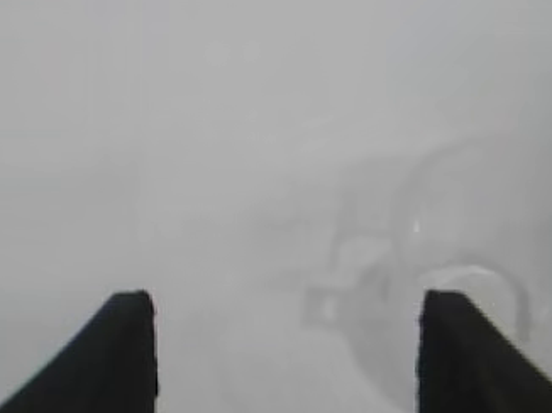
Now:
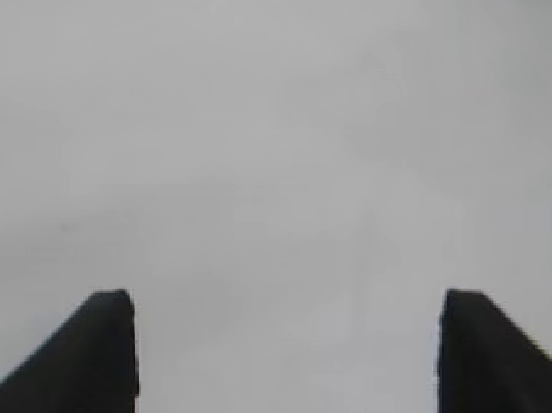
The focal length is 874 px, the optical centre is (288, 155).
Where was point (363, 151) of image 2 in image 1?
out of view
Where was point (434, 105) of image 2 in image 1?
out of view
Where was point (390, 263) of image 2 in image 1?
out of view
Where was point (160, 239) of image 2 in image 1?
out of view
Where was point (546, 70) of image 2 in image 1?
out of view
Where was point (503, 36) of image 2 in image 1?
out of view
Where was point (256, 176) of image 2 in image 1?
out of view
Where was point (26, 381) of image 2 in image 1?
on the gripper
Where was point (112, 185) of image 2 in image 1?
out of view
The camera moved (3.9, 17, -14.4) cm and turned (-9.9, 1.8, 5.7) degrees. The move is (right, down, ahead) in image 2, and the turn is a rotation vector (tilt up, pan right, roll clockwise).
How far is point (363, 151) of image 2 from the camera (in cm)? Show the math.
In image 1: out of view, so can't triangulate
Depth by eye ≈ 37.5 cm
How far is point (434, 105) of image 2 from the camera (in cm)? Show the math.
In image 1: out of view, so can't triangulate
Depth by eye ≈ 38.6 cm
